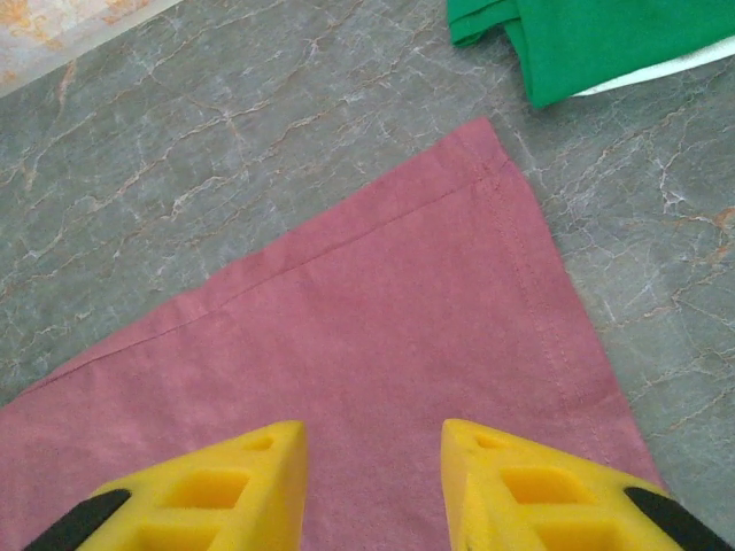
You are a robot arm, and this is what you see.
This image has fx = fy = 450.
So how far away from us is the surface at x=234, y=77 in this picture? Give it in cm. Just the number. 28.3
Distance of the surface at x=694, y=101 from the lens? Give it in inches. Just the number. 7.8
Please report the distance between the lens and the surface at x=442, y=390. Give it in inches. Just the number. 8.1
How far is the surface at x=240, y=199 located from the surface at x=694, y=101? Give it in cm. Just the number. 23.2
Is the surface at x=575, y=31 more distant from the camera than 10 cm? yes
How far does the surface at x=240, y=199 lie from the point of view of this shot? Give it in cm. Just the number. 26.2
